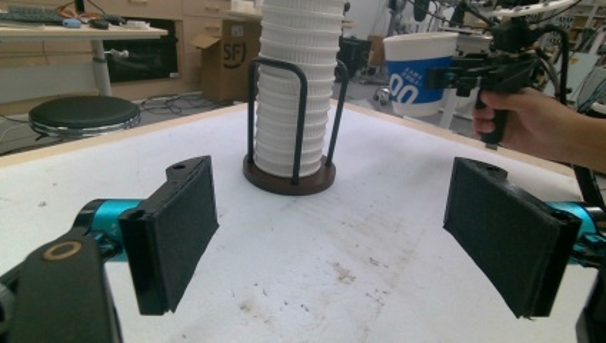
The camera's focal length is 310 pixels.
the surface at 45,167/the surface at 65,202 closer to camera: the surface at 65,202
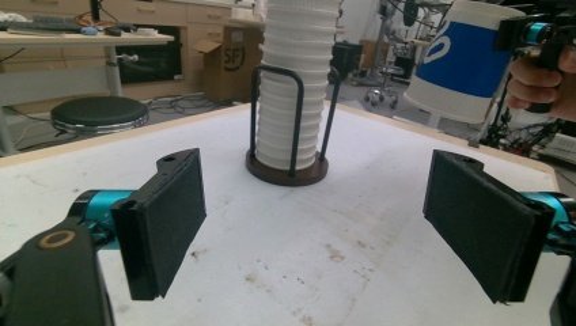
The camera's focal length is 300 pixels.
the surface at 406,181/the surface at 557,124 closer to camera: the surface at 406,181
